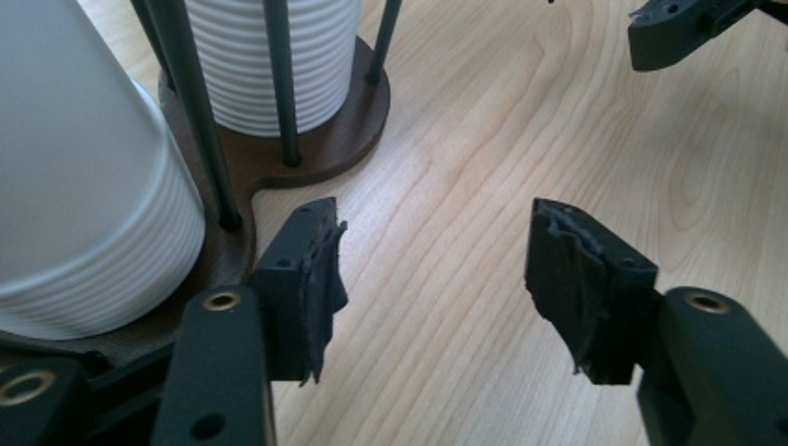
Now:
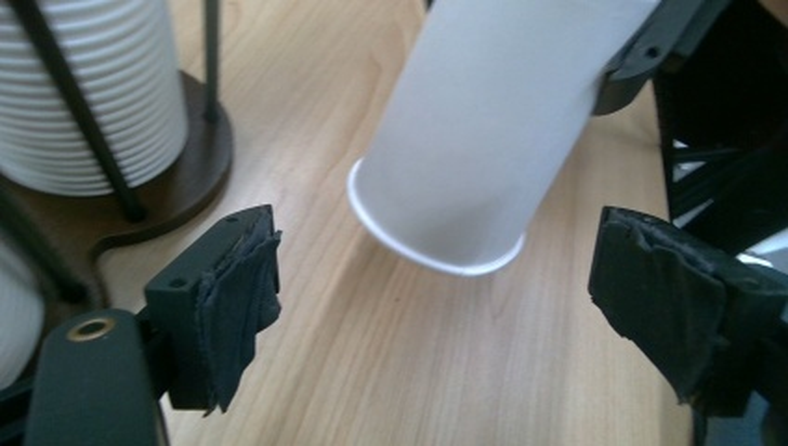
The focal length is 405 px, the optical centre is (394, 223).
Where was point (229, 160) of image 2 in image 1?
[383, 123]
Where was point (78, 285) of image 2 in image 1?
[238, 215]
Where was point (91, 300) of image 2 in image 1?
[245, 231]
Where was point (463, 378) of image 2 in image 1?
[595, 404]
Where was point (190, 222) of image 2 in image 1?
[337, 177]
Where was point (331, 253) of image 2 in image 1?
[468, 235]
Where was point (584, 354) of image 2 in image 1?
hidden
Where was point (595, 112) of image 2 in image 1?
on the gripper
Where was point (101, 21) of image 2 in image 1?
out of view
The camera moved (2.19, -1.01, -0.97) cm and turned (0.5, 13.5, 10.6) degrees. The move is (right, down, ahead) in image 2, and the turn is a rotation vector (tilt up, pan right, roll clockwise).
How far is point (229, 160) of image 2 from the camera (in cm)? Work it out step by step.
In image 1: (383, 123)
Lens distortion: small
With the camera's turn undone = (383, 123) rotated by (-0.5, -13.5, -10.6) degrees = (267, 136)
Shift in x = 267 - 229 = 38 px
Pixels from centre = 267 - 394 = -127 px
Depth = (focal length * move right - pixels from centre * move ahead) / shift = (405 * 2.19 - (-127) * (-0.97)) / 38 = (886.95 - 123.19) / 38 = 763.76 / 38 = 20.1 cm
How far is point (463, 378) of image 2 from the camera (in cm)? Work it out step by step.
In image 1: (595, 404)
Lens distortion: small
With the camera's turn undone = (595, 404) rotated by (-0.5, -13.5, -10.6) degrees = (514, 364)
Shift in x = 514 - 463 = 51 px
Pixels from centre = 514 - 394 = 120 px
Depth = (focal length * move right - pixels from centre * move ahead) / shift = (405 * 2.19 - 120 * (-0.97)) / 51 = (886.95 - (-116.4)) / 51 = 1003.35 / 51 = 19.7 cm
